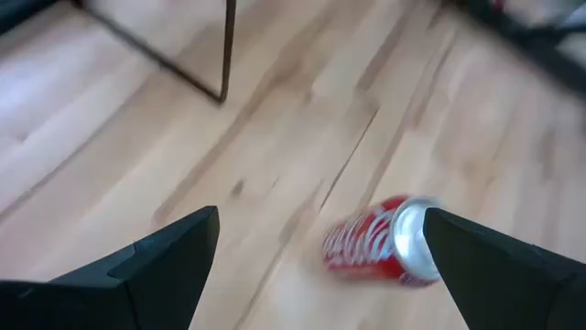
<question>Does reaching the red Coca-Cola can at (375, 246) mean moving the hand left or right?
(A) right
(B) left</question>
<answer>(A) right</answer>
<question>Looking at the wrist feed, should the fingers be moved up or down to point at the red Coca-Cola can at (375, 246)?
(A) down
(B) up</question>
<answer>(A) down</answer>
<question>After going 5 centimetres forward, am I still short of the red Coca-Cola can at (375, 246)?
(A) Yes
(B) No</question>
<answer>(A) Yes</answer>
